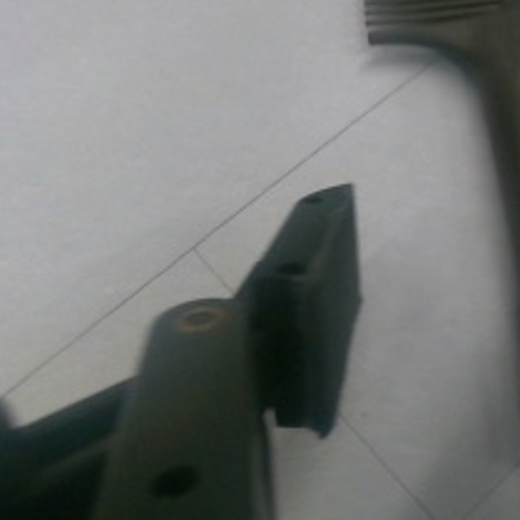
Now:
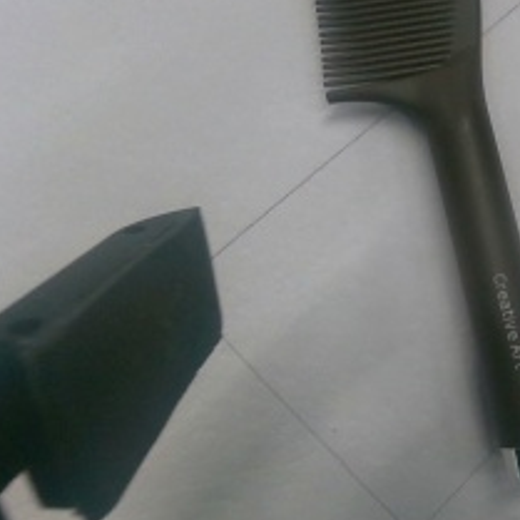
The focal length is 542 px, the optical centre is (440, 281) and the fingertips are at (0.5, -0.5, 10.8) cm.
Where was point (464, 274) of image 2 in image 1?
[517, 245]
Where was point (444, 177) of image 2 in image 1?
[499, 134]
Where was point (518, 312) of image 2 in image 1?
out of view
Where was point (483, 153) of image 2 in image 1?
out of view
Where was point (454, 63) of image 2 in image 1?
[513, 4]
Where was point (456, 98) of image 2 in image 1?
[515, 45]
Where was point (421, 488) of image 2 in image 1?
[458, 482]
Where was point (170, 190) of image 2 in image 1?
[189, 137]
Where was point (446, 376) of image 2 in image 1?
[489, 360]
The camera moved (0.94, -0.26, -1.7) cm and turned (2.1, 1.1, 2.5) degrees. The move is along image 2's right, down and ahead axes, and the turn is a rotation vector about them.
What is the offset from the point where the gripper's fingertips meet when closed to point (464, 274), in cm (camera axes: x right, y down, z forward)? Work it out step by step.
In image 1: (517, 245)
Lens distortion: small
Corrected for the turn = (517, 245) rotated by (-2.1, -1.1, -2.5) degrees = (505, 262)
Shift in x = 505 - 464 = 41 px
Pixels from centre = 505 - 440 = 65 px
Depth = (focal length * move right - pixels from centre * move ahead) / shift = (542 * 0.94 - 65 * (-1.7)) / 41 = (509.48 - (-110.5)) / 41 = 619.98 / 41 = 15.1 cm
Right of the camera = (x - centre x) * depth / focal length = (464 - 440) * 15.1 / 542 = 0.7 cm
Down from the camera = (y - centre y) * depth / focal length = (274 - 281) * 15.1 / 542 = -0.2 cm
From the fingertips = (right, down, depth) - fingertips = (0.7, -0.2, 15.1) - (0.5, -0.5, 10.8) = (0.2, 0.3, 4.3) cm
Is that point where the fingertips would close? no
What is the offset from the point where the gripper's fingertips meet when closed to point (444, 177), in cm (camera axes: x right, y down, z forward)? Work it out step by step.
In image 1: (499, 134)
Lens distortion: small
Corrected for the turn = (499, 134) rotated by (-2.1, -1.1, -2.5) degrees = (482, 153)
Shift in x = 482 - 444 = 38 px
Pixels from centre = 482 - 440 = 42 px
Depth = (focal length * move right - pixels from centre * move ahead) / shift = (542 * 0.94 - 42 * (-1.7)) / 38 = (509.48 - (-71.4)) / 38 = 580.88 / 38 = 15.3 cm
Right of the camera = (x - centre x) * depth / focal length = (444 - 440) * 15.3 / 542 = 0.1 cm
Down from the camera = (y - centre y) * depth / focal length = (177 - 281) * 15.3 / 542 = -2.9 cm
From the fingertips = (right, down, depth) - fingertips = (0.1, -2.9, 15.3) - (0.5, -0.5, 10.8) = (-0.4, -2.4, 4.5) cm
Is that point where the fingertips would close? no
